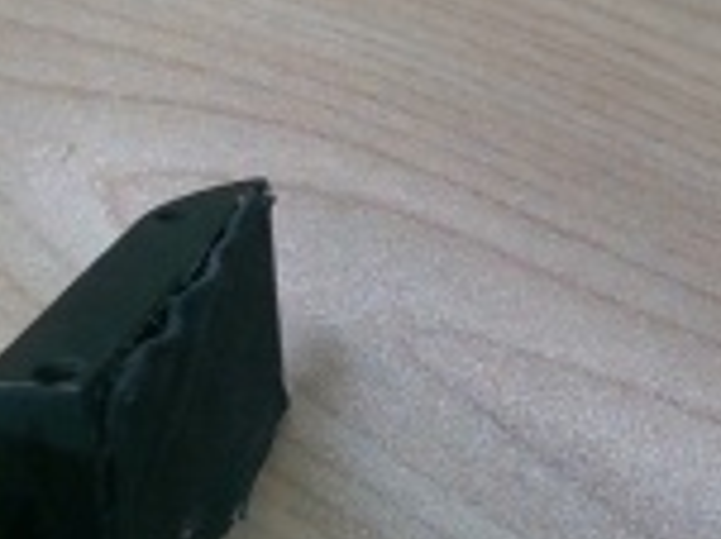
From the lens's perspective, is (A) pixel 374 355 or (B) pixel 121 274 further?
(A) pixel 374 355

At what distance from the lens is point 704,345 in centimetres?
10.2

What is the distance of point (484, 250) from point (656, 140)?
23mm

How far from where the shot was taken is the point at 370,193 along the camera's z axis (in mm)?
117

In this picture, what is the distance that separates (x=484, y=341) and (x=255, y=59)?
4.6 centimetres

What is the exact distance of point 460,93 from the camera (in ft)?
0.396

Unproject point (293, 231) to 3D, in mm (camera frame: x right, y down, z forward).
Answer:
(-7, -4, 117)

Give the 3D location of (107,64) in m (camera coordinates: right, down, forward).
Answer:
(-0.030, -0.025, 0.132)

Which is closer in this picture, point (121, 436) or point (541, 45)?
point (121, 436)

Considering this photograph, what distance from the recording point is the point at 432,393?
10.6 centimetres

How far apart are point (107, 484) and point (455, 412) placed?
0.045 metres

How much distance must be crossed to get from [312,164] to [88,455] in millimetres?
60

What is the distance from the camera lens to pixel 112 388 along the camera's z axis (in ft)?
0.219

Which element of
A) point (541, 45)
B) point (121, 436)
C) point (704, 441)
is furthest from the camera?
point (541, 45)

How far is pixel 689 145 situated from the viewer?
0.369 ft

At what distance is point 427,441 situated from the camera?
10.4cm

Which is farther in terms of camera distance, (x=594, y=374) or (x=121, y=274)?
(x=594, y=374)

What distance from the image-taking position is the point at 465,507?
0.101 m

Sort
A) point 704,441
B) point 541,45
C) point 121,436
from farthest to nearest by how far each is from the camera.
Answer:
point 541,45
point 704,441
point 121,436

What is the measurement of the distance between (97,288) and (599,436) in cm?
5.0

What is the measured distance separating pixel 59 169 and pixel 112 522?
0.067 metres

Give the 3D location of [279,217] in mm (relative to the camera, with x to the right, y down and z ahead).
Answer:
(-8, -6, 118)

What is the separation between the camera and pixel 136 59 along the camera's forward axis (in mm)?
131
